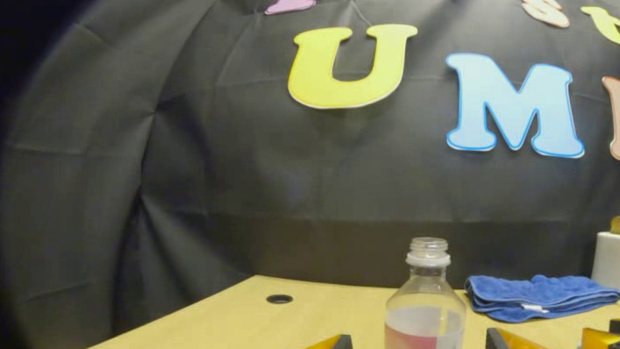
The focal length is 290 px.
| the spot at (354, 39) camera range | 27.9 inches |
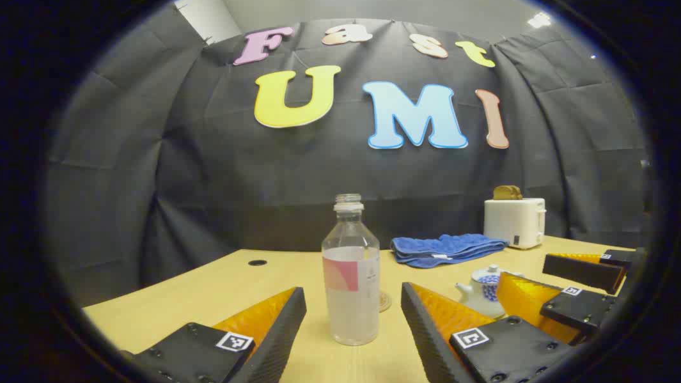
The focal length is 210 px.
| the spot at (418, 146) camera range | 25.7 inches |
